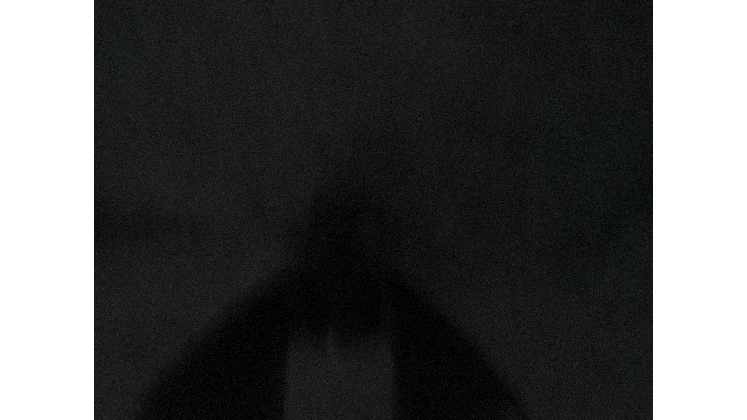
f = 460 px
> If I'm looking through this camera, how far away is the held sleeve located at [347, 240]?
~11 cm.
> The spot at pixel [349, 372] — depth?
~14 cm.
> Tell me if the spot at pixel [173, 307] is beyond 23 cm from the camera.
No.
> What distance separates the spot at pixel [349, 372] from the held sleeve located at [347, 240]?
~6 cm.
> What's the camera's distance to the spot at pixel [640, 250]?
~13 cm.
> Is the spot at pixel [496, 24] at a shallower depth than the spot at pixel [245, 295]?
Yes.
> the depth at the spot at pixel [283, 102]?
~12 cm.
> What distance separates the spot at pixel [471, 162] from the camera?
~12 cm.
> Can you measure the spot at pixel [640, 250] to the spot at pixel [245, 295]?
~11 cm.
